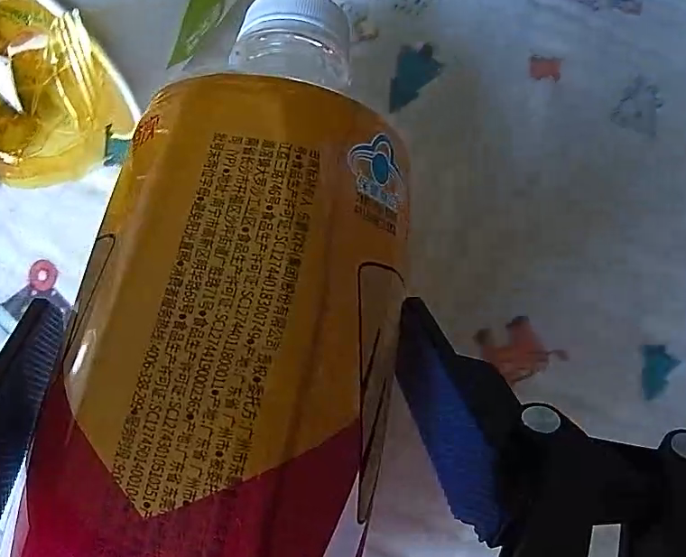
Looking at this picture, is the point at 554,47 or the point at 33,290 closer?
the point at 33,290

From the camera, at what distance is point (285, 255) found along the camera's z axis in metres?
0.09

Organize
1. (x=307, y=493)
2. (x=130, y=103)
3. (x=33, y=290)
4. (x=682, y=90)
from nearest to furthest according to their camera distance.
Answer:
1. (x=307, y=493)
2. (x=130, y=103)
3. (x=33, y=290)
4. (x=682, y=90)

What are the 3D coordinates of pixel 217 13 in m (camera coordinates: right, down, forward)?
(-0.039, -0.086, 0.163)

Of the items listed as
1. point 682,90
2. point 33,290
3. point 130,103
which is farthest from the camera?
point 682,90

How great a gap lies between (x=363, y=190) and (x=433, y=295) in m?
0.07

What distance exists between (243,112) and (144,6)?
0.07 metres

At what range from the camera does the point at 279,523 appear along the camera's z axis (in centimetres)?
8.1

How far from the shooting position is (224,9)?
6.56 inches

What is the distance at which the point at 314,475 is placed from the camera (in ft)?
0.28

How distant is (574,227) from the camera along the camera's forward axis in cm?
16.9

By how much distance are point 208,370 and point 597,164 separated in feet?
0.49

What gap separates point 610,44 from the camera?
18.9 centimetres

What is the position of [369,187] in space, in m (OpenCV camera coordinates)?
(0.005, -0.017, 0.106)

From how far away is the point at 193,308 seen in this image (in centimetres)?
8.8

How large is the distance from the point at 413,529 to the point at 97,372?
10.3cm

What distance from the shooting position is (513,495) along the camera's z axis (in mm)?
78

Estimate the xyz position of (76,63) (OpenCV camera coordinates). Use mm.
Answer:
(-68, -54, 124)

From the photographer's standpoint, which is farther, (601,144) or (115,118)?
(601,144)

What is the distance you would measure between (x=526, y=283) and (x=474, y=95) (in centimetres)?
6.7

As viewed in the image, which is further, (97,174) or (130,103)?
(97,174)

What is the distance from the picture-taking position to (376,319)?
101 mm

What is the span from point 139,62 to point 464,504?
0.13 metres
